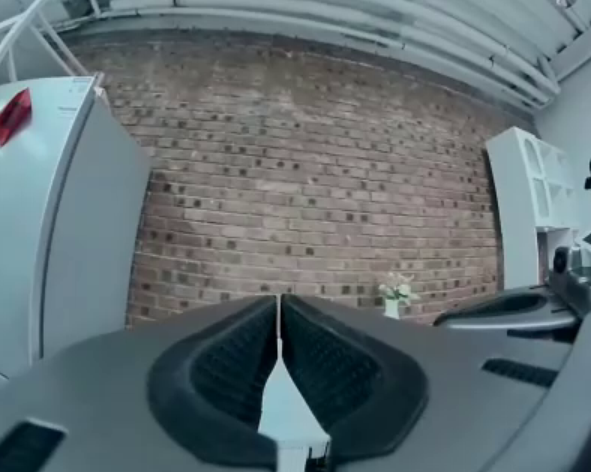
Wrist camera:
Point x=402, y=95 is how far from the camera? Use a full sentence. Looking through the camera, point x=402, y=95 is about 55 in away.
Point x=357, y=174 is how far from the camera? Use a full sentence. Looking through the camera, point x=357, y=174 is about 49 in away.
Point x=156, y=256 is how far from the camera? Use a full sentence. Looking through the camera, point x=156, y=256 is about 39 in away.
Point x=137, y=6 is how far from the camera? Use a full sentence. Looking through the camera, point x=137, y=6 is about 32 in away.
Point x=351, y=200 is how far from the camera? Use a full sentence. Looking through the camera, point x=351, y=200 is about 48 in away.
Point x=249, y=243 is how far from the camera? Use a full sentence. Looking through the camera, point x=249, y=243 is about 43 in away.
